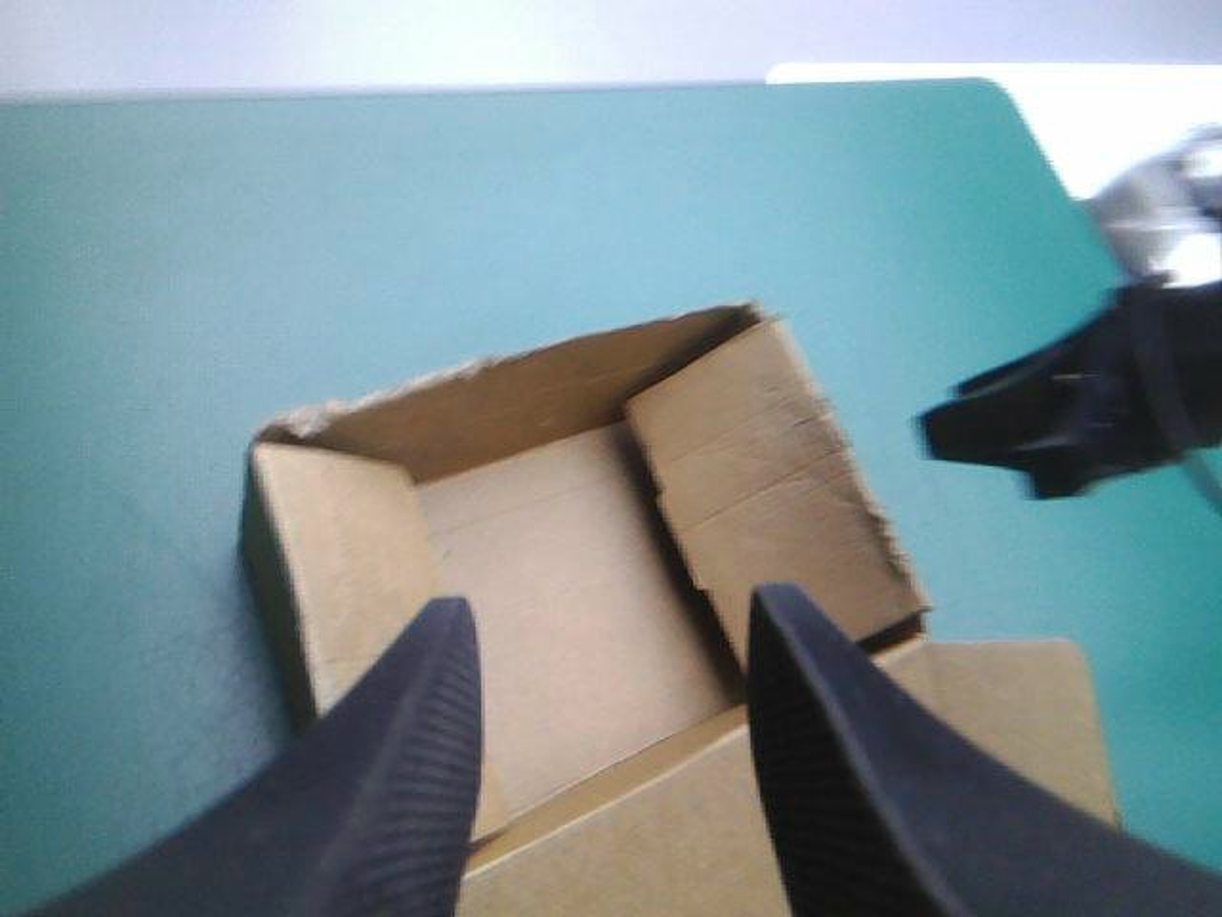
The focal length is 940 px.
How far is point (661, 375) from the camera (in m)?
0.53
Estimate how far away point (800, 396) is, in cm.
48.7
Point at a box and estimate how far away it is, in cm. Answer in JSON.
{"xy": [604, 488], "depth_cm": 55.8}
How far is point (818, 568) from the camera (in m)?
0.48
